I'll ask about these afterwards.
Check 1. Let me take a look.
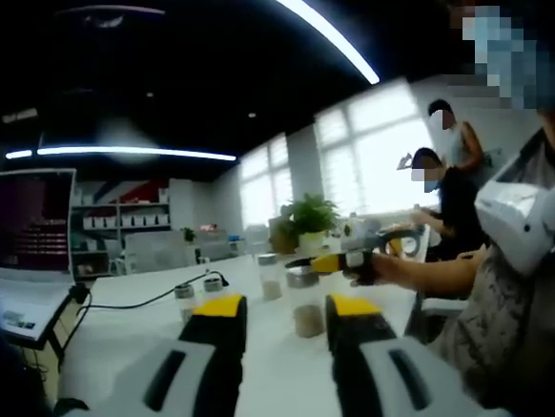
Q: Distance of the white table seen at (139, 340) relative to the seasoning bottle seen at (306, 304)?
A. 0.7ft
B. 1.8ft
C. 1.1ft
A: C. 1.1ft
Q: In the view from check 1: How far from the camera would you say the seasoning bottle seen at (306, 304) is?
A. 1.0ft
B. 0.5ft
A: A. 1.0ft
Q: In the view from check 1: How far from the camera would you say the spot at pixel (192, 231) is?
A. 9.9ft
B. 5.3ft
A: A. 9.9ft
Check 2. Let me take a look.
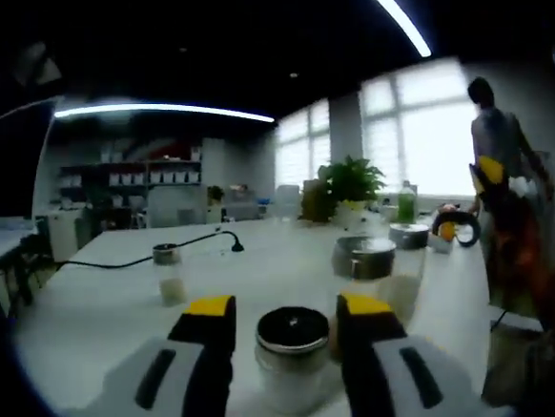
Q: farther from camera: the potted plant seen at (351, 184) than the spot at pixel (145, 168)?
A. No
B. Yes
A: A. No
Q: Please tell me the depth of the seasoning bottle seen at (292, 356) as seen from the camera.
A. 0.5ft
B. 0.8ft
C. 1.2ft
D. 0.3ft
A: D. 0.3ft
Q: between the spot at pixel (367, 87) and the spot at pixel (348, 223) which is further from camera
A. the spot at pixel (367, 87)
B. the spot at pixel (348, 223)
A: A. the spot at pixel (367, 87)
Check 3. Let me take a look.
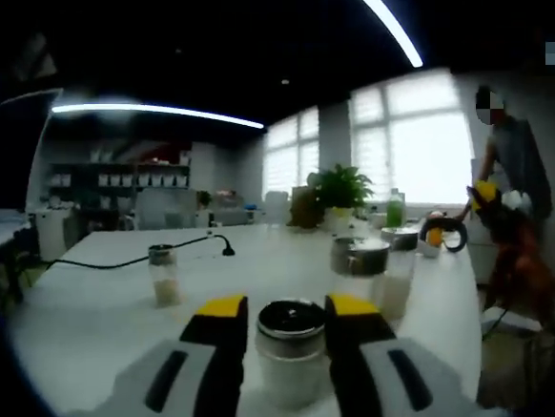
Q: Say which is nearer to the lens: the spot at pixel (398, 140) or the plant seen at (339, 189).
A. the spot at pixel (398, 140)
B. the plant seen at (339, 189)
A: B. the plant seen at (339, 189)
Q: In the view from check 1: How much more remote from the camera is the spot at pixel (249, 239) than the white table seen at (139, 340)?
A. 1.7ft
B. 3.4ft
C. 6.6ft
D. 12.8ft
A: B. 3.4ft
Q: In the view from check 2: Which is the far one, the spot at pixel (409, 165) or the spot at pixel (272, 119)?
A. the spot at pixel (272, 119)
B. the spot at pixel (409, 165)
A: A. the spot at pixel (272, 119)
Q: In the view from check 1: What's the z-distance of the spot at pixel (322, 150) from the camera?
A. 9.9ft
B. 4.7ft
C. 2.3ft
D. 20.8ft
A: A. 9.9ft
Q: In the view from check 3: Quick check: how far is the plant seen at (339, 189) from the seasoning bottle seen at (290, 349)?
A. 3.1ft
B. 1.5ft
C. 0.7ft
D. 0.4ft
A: A. 3.1ft
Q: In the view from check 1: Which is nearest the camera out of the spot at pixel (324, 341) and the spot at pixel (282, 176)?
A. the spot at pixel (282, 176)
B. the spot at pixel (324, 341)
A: B. the spot at pixel (324, 341)
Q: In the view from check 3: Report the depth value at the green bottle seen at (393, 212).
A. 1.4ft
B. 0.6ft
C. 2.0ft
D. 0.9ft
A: C. 2.0ft
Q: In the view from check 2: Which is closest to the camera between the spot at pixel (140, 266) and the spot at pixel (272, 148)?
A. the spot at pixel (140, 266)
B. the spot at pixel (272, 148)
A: A. the spot at pixel (140, 266)
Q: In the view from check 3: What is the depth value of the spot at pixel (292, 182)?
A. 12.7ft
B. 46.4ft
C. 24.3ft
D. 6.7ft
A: A. 12.7ft
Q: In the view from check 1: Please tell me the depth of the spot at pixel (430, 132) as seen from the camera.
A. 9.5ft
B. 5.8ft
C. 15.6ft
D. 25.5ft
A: B. 5.8ft
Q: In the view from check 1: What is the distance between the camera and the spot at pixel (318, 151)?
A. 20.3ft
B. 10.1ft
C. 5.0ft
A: B. 10.1ft
